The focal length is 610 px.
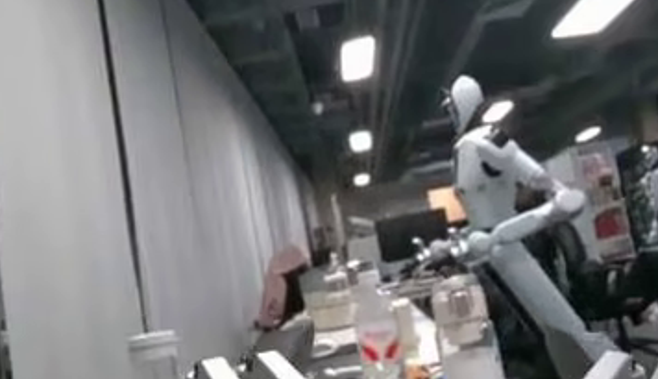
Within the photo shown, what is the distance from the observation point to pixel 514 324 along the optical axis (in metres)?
2.51

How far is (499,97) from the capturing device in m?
8.04

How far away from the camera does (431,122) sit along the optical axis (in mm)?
7249

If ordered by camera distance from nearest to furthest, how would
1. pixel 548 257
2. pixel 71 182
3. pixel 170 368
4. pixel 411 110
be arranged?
pixel 170 368 < pixel 71 182 < pixel 548 257 < pixel 411 110

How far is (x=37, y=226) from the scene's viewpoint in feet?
7.41

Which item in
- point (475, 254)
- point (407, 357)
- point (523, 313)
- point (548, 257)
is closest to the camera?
point (407, 357)

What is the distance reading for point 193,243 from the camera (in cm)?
402.4

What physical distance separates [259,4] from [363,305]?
16.168 ft

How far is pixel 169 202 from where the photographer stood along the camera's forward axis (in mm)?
3688

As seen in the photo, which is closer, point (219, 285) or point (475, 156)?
point (475, 156)

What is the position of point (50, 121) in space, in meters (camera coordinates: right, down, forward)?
(-1.076, -0.266, 2.498)

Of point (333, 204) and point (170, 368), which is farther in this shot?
point (333, 204)

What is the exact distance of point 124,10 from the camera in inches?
142.32

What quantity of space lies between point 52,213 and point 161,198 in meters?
1.22

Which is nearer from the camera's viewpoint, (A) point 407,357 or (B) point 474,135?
(A) point 407,357

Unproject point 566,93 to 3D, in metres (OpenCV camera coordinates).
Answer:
(3.106, -1.254, 7.677)

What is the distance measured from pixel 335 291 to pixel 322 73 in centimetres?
519.1

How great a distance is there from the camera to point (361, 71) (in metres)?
6.10

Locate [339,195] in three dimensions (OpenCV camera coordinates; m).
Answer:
(0.148, 0.069, 7.570)

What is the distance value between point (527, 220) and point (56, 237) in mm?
1711

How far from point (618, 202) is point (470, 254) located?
3700 mm

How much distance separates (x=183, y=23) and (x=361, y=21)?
1.77m

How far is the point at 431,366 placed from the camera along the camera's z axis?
3.824 feet
